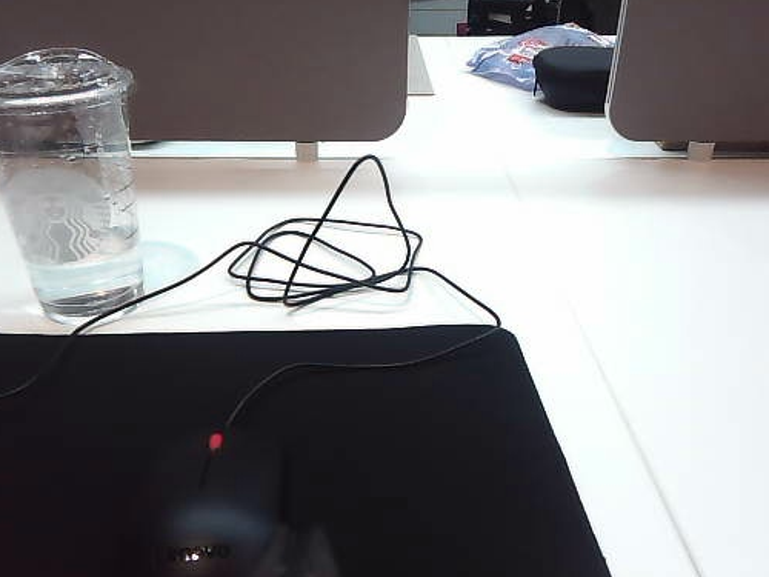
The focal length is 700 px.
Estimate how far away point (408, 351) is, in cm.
41.0
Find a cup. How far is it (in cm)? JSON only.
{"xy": [48, 110], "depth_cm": 37.6}
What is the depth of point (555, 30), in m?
1.129
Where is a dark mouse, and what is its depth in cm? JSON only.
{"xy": [209, 517], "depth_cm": 26.2}
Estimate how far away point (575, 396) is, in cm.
38.1
